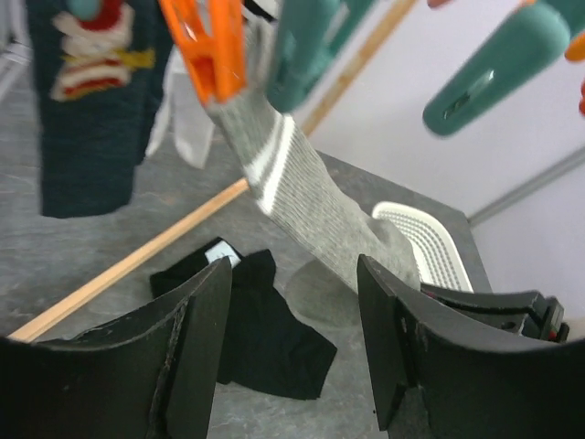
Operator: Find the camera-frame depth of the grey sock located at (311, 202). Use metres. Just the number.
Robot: 0.201
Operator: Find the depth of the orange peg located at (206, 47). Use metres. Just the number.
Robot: 0.122
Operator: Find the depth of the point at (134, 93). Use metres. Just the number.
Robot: 0.236
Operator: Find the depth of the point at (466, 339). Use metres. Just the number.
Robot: 0.068
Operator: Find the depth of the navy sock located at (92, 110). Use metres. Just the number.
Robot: 0.220
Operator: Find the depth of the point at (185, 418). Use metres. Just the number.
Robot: 0.089
